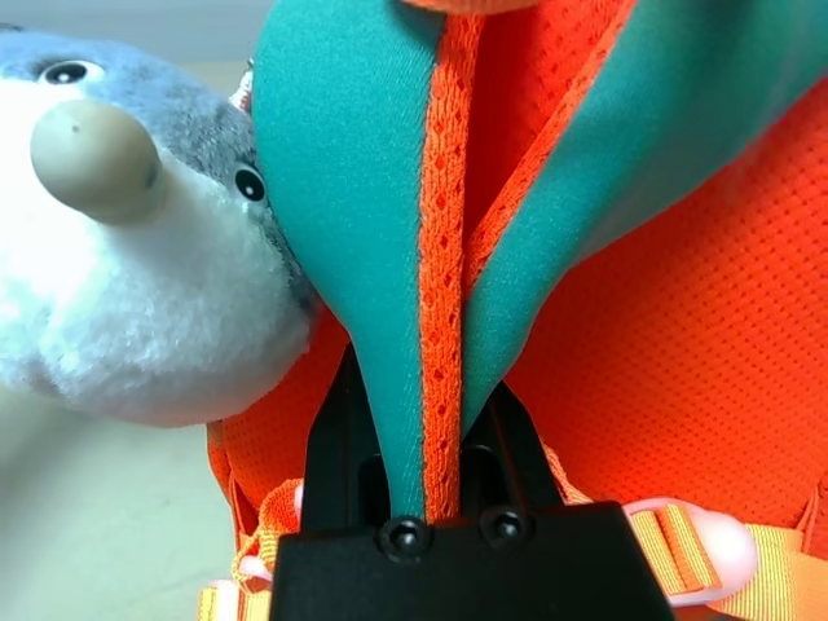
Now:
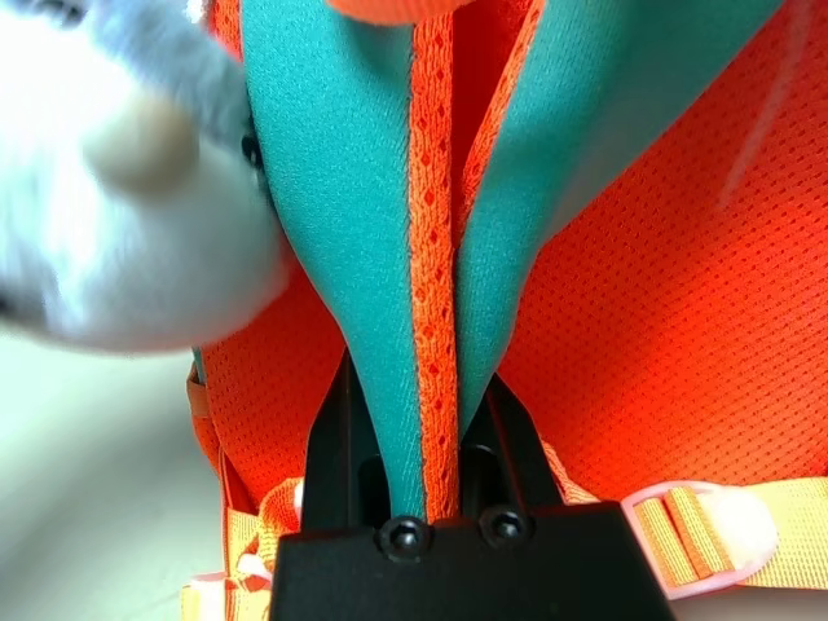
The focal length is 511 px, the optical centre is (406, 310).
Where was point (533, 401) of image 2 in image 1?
hidden
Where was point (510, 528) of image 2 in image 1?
on the gripper
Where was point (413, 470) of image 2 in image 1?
moved
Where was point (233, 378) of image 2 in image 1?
[265, 421]
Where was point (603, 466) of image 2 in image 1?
hidden
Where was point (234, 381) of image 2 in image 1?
[266, 424]
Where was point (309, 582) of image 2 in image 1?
on the gripper
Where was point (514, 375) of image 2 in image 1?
hidden
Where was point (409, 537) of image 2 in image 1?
on the gripper
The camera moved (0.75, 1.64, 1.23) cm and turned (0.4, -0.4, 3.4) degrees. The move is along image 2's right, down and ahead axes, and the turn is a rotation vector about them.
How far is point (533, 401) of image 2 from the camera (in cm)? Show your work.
Match in image 1: hidden, so can't triangulate
Estimated depth ~ 13.9 cm
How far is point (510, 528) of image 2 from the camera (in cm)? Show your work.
Match in image 1: it moves with the camera, so can't triangulate
Estimated depth ~ 6.9 cm
